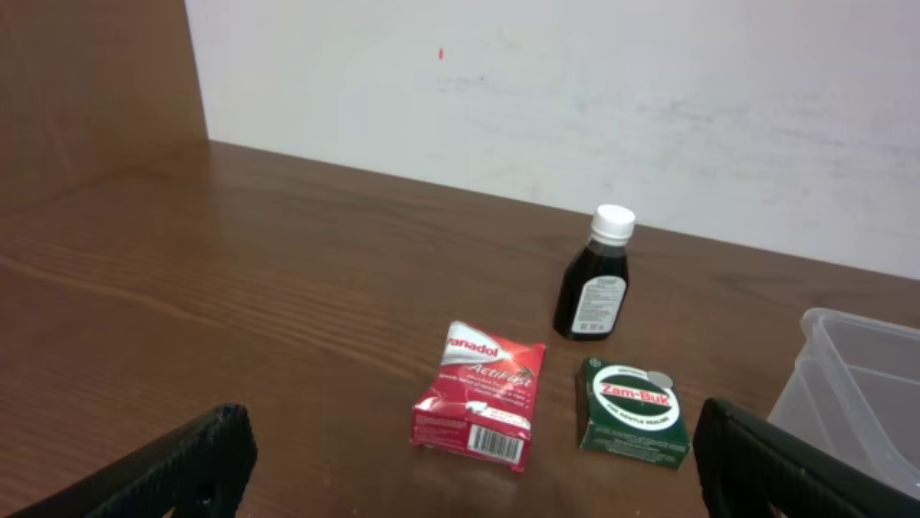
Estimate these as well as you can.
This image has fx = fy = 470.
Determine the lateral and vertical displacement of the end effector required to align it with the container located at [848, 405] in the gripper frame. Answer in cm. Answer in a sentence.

It's 18.0 cm to the right and 8.3 cm down in the gripper's frame.

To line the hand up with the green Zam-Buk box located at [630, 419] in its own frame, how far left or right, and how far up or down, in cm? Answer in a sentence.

The gripper should go 10.3 cm to the right and 14.2 cm down.

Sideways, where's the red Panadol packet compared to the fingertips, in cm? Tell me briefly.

Should be 0.7 cm to the right.

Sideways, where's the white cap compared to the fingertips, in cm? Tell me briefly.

Should be 10.8 cm to the right.

